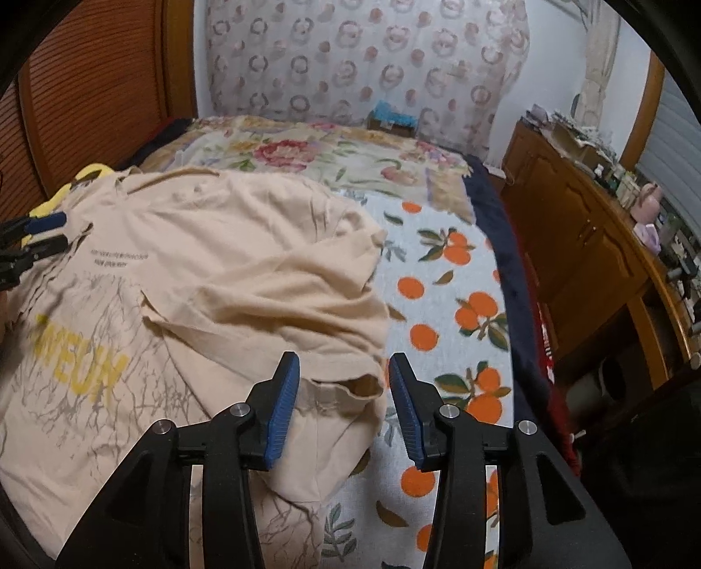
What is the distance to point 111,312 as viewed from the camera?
16.3 centimetres

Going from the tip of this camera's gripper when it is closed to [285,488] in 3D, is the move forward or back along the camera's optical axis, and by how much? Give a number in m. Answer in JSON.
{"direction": "back", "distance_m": 0.023}

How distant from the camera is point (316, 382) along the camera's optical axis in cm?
14.1

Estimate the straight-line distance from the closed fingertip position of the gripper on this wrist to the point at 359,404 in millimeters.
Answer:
28

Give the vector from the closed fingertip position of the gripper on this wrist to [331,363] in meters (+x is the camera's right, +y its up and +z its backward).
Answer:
(-0.007, -0.005, -0.022)

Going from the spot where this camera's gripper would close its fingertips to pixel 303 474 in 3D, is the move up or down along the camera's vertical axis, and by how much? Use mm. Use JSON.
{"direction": "down", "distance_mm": 59}

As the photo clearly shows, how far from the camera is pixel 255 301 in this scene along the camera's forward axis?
0.168 metres

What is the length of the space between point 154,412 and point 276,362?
90 mm

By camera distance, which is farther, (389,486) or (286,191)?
(286,191)

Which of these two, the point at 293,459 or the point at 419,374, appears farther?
the point at 419,374

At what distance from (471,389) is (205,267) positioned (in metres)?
0.218

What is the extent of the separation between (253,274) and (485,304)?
18.8 centimetres

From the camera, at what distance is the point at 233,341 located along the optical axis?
0.165 metres

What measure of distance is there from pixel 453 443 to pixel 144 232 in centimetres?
29.8

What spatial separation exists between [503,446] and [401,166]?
3.451 ft

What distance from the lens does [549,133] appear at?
105.3 cm

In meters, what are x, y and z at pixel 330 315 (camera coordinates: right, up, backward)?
(-0.007, -0.016, -0.169)

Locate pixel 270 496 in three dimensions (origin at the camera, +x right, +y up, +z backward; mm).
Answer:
(-36, -104, -104)

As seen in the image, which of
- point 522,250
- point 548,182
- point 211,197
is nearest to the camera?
point 211,197

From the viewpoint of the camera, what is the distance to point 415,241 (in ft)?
0.796

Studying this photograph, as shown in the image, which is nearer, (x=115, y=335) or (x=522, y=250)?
(x=115, y=335)

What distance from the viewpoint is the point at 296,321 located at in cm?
16.9

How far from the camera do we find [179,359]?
15.2cm

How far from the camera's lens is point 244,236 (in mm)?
220

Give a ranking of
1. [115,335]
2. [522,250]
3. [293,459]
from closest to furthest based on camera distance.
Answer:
[293,459] → [115,335] → [522,250]

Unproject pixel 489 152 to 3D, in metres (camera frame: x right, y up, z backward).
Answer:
(1.089, 1.020, -1.606)

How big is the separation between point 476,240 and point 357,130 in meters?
1.111
